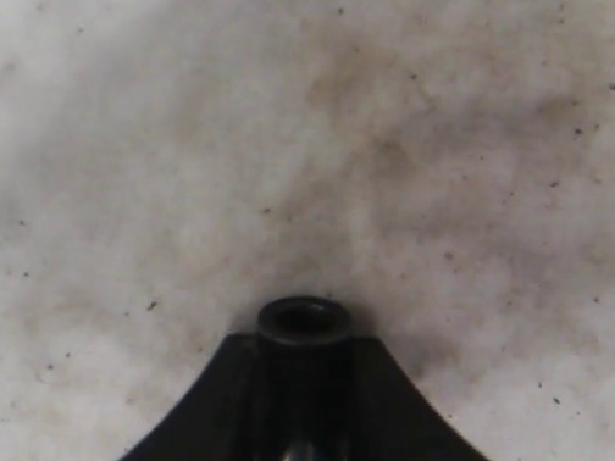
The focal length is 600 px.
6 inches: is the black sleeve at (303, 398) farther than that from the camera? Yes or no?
no
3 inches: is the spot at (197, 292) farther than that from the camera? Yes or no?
yes
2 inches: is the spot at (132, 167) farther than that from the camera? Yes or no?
yes
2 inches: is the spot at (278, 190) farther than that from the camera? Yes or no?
yes
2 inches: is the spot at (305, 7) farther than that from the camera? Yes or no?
yes
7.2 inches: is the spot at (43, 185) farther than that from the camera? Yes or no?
no
